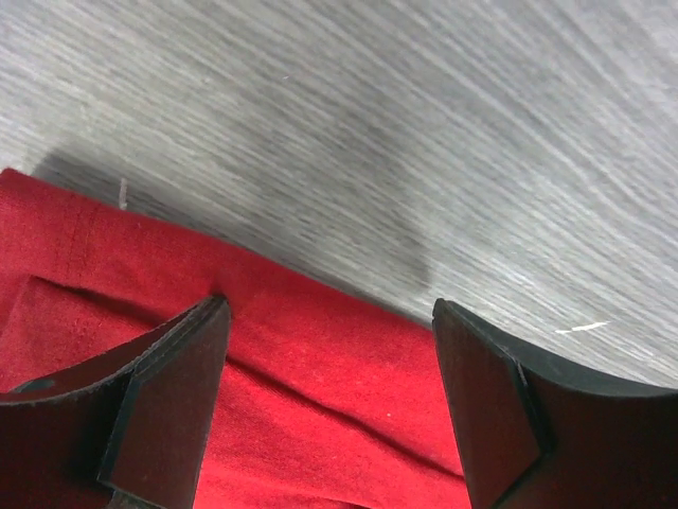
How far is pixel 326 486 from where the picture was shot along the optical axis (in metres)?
0.184

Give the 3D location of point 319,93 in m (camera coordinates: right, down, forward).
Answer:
(-0.006, -0.049, 0.125)

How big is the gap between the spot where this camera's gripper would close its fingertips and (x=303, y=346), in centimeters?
2.0

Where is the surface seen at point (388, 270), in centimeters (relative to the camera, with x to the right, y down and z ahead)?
(1.8, 0.5, 15.5)

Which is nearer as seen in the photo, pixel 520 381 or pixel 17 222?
pixel 520 381

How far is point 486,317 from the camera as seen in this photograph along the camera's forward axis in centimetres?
16.9

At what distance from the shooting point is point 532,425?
75 millimetres

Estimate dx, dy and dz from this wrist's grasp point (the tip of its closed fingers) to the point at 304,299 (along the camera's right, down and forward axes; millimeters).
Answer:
(-9, -3, 0)

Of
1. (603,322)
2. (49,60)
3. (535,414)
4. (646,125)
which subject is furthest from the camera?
(603,322)

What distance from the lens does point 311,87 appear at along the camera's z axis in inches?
4.90

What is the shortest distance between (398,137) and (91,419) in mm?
111

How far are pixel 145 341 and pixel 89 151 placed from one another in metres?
0.066

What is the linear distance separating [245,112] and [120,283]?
6.8cm

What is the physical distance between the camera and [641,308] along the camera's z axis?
176mm

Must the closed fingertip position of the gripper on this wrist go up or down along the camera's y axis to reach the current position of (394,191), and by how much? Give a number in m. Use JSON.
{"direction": "up", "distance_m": 0.040}

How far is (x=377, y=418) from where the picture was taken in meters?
0.179

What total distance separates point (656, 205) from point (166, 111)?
175 mm

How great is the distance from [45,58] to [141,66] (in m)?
0.025

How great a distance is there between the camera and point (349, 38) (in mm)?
120

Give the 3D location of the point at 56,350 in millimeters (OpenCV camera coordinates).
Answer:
(-94, 31, 136)

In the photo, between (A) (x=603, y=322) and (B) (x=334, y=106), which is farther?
(A) (x=603, y=322)

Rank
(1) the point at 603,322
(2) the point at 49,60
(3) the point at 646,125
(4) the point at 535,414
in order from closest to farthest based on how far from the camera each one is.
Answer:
1. (4) the point at 535,414
2. (2) the point at 49,60
3. (3) the point at 646,125
4. (1) the point at 603,322

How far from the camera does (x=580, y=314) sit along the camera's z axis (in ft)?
0.572

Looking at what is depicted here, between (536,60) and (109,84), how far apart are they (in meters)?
0.128

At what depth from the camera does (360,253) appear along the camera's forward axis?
0.494ft

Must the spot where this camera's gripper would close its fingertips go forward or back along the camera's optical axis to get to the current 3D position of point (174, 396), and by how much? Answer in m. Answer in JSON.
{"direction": "back", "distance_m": 0.052}
